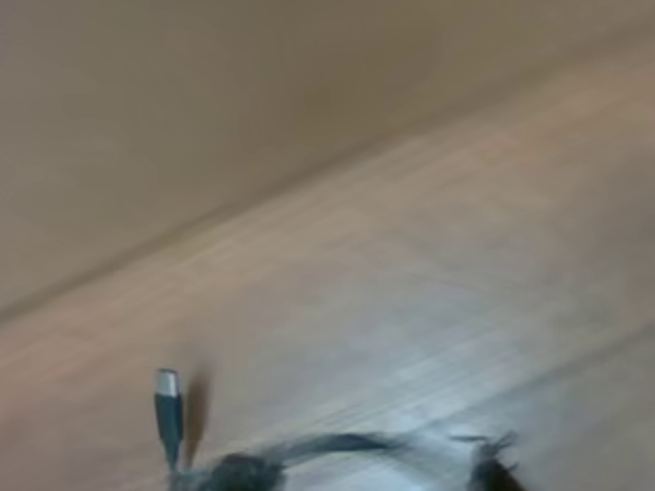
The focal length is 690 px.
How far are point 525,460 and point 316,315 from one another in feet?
0.464

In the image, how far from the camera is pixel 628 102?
40.7cm

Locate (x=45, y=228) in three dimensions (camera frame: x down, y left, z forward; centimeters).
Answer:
(-0.9, 15.7, 39.4)

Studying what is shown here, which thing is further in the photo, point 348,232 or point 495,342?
point 348,232

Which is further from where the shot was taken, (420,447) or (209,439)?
(209,439)

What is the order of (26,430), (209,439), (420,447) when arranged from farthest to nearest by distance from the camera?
(26,430) > (209,439) > (420,447)

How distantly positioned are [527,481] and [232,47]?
0.863 ft

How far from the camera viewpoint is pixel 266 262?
0.424 m

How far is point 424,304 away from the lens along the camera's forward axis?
0.393 m

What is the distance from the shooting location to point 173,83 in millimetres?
333

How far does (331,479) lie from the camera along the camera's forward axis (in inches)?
14.60

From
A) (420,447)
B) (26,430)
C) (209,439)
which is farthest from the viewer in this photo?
(26,430)

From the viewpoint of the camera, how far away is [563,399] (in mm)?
357

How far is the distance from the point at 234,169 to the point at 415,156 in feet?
0.367

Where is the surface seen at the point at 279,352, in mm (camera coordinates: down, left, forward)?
(63, 27, 402)

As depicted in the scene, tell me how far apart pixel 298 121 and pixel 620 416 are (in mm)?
238

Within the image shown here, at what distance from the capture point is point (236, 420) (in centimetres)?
39.4

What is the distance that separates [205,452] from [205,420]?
0.057ft

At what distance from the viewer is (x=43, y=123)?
0.325 meters

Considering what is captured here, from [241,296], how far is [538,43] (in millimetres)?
239

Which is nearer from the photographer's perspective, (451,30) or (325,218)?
(451,30)

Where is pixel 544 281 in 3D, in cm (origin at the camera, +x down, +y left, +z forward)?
(2.0, -12.4, 38.1)

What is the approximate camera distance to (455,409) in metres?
0.369
